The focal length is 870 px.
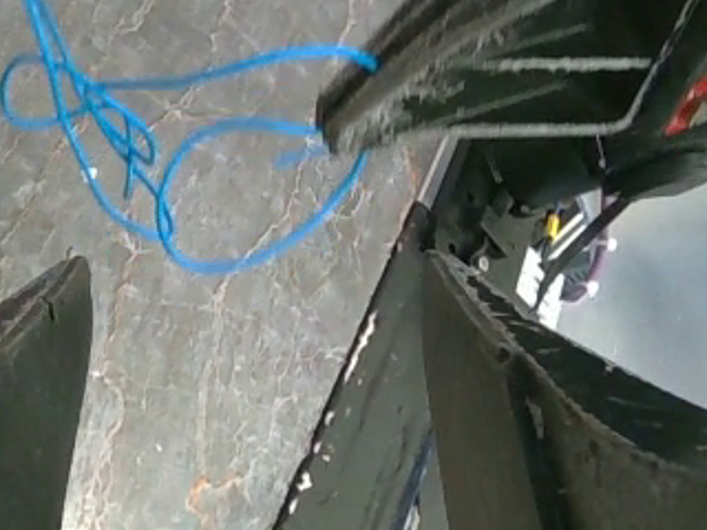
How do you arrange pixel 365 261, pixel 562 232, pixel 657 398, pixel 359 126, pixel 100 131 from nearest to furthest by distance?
1. pixel 657 398
2. pixel 359 126
3. pixel 100 131
4. pixel 365 261
5. pixel 562 232

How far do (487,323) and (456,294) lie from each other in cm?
1.3

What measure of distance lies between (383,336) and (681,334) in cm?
31.3

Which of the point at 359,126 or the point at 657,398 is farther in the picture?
the point at 359,126

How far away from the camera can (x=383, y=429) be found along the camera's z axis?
423 mm

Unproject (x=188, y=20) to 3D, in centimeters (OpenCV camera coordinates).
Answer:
(-7.7, -11.4, 39.2)

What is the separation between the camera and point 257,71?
0.417 m

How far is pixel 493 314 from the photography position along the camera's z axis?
117 millimetres

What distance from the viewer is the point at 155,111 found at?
14.45 inches

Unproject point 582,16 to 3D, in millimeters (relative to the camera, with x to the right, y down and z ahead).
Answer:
(55, -60, 209)

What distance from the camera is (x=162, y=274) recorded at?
353 mm

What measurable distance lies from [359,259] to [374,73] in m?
0.236

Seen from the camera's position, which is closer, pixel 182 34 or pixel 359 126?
pixel 359 126

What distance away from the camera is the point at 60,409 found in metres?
0.122

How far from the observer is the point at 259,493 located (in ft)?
1.196

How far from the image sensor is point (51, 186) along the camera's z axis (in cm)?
32.4

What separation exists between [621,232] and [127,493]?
1.411ft

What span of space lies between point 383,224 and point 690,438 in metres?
0.383

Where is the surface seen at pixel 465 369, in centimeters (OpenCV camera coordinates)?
(1.4, 1.3, 11.8)

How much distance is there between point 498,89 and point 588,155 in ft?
0.904

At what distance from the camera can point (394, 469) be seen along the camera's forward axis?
0.422 m

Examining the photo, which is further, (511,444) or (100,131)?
(100,131)

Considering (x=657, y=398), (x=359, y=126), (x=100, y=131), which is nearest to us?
(x=657, y=398)
